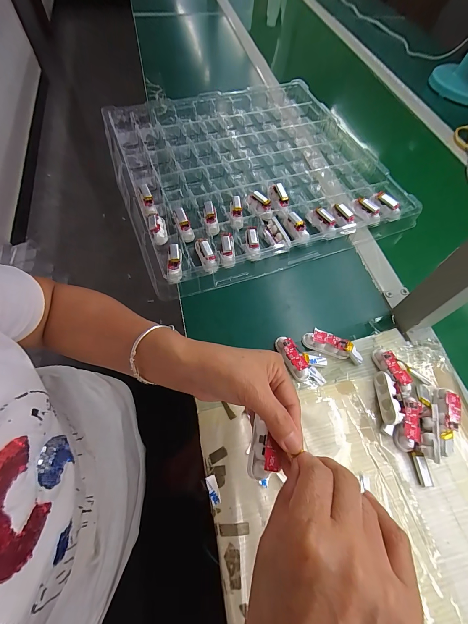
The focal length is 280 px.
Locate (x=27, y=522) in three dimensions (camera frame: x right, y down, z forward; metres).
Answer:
(-0.159, 0.162, 0.214)

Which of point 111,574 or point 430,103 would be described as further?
point 430,103

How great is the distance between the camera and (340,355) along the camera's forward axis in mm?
369

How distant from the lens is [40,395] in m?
0.269

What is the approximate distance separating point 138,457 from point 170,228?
359 mm

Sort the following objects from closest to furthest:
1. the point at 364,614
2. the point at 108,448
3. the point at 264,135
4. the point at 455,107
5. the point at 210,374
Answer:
the point at 364,614 < the point at 210,374 < the point at 108,448 < the point at 264,135 < the point at 455,107

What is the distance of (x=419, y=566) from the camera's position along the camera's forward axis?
27.2cm

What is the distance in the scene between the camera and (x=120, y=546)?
0.331 metres

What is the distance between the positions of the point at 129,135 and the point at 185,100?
5.88 inches

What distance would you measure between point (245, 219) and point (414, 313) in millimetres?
283

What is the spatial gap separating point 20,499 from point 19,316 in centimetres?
15.4

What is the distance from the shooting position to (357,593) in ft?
0.431

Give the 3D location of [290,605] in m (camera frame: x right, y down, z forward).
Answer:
(0.028, 0.144, 0.136)

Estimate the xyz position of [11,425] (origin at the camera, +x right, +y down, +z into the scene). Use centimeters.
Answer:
(-18.1, 9.2, 22.6)

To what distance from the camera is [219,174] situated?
541mm

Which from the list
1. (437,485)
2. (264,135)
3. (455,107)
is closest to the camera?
(437,485)

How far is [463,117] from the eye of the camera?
74.7cm

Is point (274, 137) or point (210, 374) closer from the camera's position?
point (210, 374)

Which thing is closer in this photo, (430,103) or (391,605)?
(391,605)

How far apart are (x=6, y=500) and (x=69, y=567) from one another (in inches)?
4.75

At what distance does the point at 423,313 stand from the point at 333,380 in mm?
143

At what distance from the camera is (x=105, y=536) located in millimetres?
310

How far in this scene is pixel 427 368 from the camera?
366 millimetres
